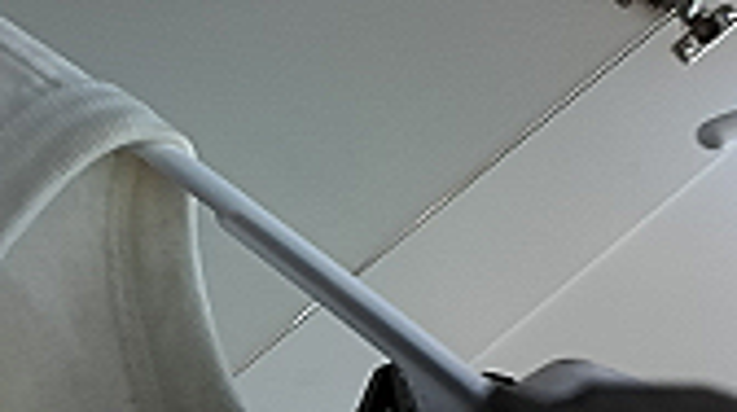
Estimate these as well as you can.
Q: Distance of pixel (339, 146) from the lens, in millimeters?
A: about 373 millimeters
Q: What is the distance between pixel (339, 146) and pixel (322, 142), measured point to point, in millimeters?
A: about 17 millimeters
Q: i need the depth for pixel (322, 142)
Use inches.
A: about 14.5 inches
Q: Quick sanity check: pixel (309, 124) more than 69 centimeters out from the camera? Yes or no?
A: no
